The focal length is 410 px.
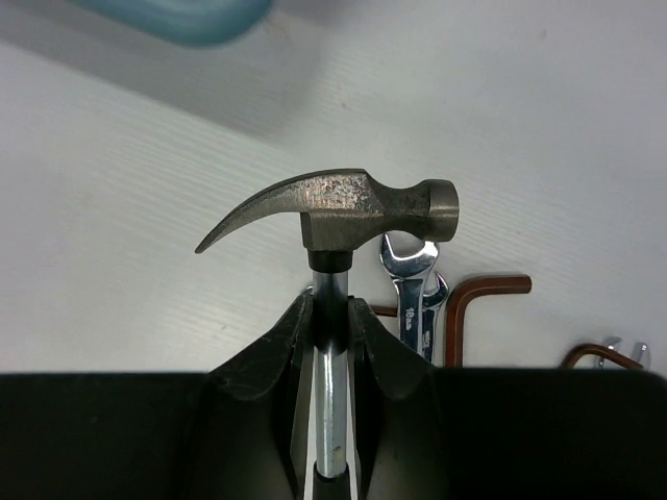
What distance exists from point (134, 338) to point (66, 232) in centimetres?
7.5

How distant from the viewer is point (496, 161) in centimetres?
22.7

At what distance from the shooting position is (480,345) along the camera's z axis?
243 mm

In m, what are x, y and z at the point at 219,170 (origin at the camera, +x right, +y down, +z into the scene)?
(-0.062, -0.044, 0.232)

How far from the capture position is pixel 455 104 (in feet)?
0.730

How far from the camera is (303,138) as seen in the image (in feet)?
0.748

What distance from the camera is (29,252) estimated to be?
24.3 cm

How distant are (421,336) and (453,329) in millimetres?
19

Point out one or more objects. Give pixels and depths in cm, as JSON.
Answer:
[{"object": "hammer", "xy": [354, 208], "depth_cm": 11.3}]

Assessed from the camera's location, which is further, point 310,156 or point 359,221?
point 310,156

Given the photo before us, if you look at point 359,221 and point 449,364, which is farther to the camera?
point 449,364

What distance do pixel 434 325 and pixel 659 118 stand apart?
0.166 metres

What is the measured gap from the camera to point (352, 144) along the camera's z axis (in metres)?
0.228

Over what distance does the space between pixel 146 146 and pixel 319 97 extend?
0.333 feet

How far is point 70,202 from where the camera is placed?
238mm

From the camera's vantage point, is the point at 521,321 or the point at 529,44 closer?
the point at 529,44

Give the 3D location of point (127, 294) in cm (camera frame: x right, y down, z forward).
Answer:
(-12.2, 2.8, 24.6)

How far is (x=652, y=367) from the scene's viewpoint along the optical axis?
242 millimetres
